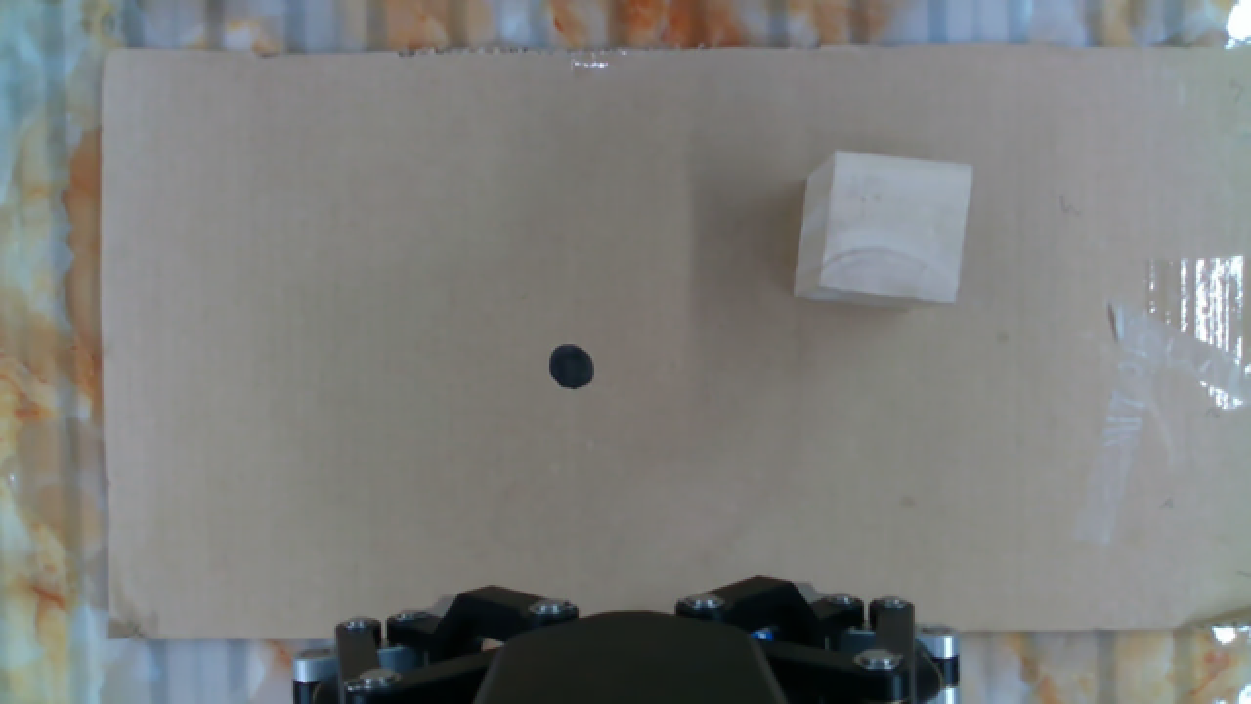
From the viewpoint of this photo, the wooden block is 379 millimeters away.
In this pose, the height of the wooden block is 63 millimeters.
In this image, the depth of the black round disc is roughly 440 millimeters.
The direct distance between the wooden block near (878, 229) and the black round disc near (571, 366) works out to 160 millimeters.
